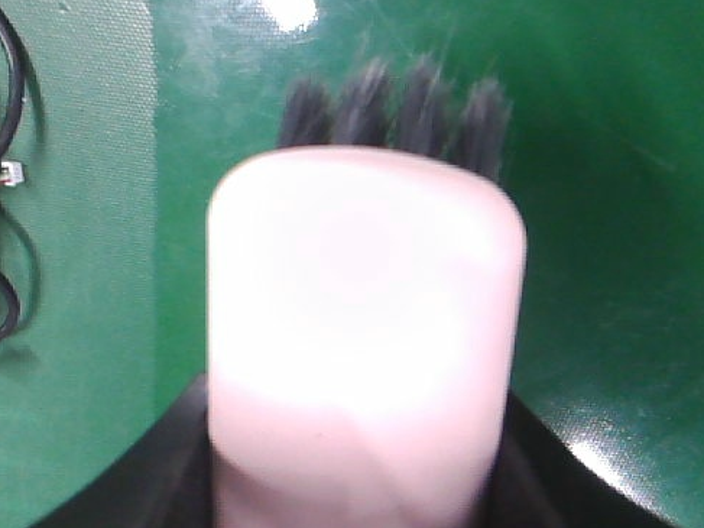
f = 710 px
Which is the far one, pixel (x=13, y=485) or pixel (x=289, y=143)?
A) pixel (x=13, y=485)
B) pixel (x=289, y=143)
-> A)
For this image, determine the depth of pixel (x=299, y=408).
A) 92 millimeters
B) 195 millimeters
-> A)
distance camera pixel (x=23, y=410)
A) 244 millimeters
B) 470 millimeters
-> A)
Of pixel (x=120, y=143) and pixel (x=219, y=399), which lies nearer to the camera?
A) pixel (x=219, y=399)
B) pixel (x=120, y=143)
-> A)
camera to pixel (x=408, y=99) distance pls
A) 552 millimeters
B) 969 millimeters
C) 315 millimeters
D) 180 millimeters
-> D)
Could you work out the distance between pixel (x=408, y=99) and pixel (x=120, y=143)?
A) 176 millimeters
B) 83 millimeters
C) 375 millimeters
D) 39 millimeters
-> B)
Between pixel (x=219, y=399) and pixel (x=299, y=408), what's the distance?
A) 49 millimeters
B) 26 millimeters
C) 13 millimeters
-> C)
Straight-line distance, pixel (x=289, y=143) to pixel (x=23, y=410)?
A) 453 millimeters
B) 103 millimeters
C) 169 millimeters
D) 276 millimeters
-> C)
